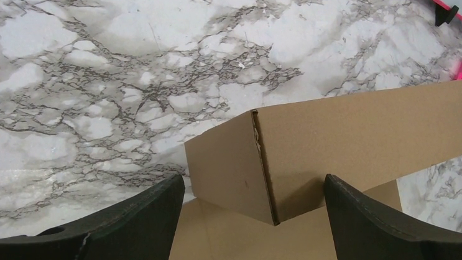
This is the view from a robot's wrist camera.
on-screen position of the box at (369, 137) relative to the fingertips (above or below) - Above.
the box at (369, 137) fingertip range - 75 mm.
